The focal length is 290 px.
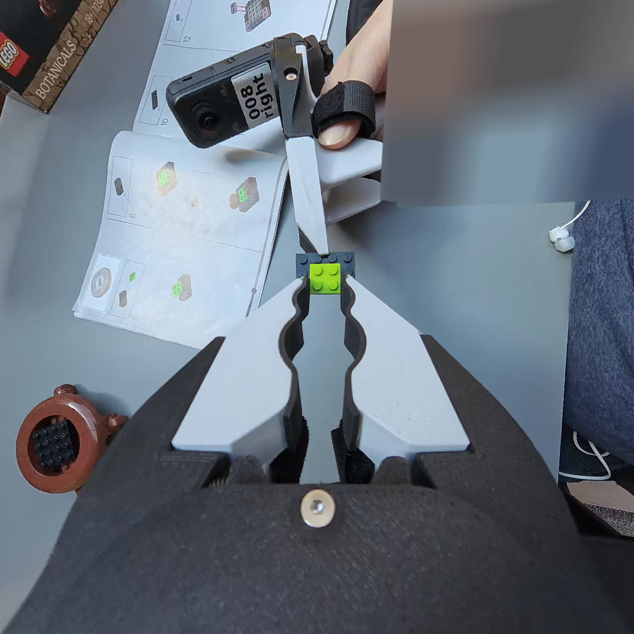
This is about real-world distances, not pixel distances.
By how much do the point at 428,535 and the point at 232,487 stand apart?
0.034 meters

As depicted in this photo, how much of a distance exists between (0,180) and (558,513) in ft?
1.625

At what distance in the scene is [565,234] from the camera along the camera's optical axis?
0.217 meters

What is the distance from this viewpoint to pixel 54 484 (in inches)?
9.75

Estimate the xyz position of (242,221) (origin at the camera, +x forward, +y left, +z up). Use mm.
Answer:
(264, 67, 88)

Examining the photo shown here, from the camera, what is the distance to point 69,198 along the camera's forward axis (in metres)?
0.300

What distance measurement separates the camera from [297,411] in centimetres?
7.9

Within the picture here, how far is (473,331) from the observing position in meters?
0.231

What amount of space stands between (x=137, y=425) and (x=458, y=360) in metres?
0.225

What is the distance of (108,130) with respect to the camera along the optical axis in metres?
0.300

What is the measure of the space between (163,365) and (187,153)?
19.8 cm

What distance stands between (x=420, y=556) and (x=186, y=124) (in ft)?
0.897

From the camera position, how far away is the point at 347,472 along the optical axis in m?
0.237

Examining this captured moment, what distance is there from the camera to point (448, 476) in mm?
59

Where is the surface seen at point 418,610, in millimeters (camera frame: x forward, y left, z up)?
(41, -14, -40)

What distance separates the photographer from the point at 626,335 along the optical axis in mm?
186

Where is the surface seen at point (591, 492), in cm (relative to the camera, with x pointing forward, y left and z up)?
(82.7, -79.0, -50.1)

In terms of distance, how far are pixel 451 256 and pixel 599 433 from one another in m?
0.197
